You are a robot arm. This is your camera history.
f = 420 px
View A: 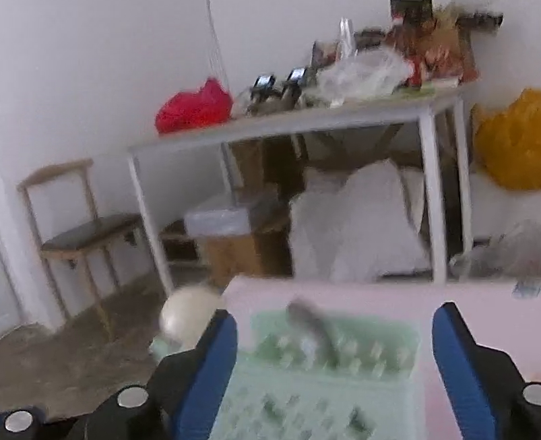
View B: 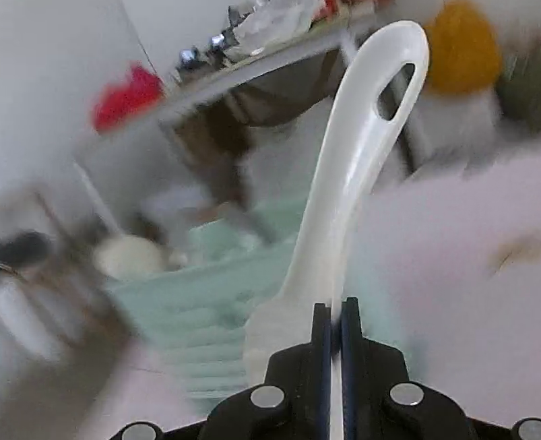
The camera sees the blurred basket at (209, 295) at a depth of 26 centimeters.
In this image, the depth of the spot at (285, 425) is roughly 7 centimeters.
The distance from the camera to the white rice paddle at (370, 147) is 11 centimeters.
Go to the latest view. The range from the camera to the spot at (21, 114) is 179 centimeters.
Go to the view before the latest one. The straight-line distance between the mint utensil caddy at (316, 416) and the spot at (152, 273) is 205 centimeters.
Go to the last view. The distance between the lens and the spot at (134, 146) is 229 centimeters.
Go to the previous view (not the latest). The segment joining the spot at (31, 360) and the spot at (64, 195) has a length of 77 centimeters.
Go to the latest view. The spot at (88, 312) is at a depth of 153 centimeters.
